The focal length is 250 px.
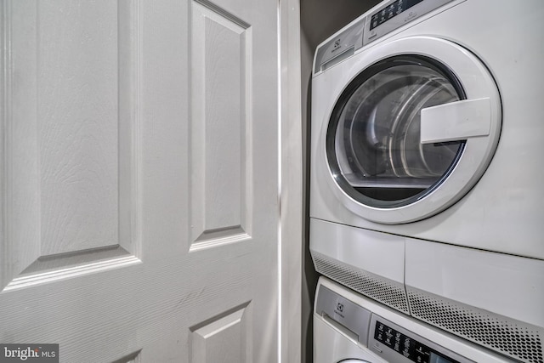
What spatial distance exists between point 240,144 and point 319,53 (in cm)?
55

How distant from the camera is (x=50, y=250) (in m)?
0.47

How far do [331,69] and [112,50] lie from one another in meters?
0.71

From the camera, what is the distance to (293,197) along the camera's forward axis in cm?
103

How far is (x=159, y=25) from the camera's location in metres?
0.62

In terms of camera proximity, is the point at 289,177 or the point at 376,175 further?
the point at 289,177

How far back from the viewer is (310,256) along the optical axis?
3.64 ft

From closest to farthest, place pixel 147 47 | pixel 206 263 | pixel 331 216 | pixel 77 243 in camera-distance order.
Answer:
pixel 77 243 < pixel 147 47 < pixel 206 263 < pixel 331 216

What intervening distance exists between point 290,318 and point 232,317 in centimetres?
31

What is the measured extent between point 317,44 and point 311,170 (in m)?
0.58

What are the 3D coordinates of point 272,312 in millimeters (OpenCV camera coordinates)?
(2, 498, 947)

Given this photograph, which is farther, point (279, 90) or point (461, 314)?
point (279, 90)

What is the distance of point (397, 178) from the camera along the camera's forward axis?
773mm

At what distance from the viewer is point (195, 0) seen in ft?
2.30

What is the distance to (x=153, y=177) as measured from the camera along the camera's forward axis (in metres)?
0.61

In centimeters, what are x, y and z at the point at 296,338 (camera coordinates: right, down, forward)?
(10, 65, 103)

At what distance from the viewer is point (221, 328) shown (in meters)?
0.77

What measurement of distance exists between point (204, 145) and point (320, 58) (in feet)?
2.06

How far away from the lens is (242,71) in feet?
2.73

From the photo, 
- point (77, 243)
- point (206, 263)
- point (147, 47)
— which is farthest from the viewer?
point (206, 263)

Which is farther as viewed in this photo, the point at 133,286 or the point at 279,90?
the point at 279,90

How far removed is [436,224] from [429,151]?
205mm

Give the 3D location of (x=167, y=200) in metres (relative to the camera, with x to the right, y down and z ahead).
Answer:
(-0.27, 0.05, 0.64)
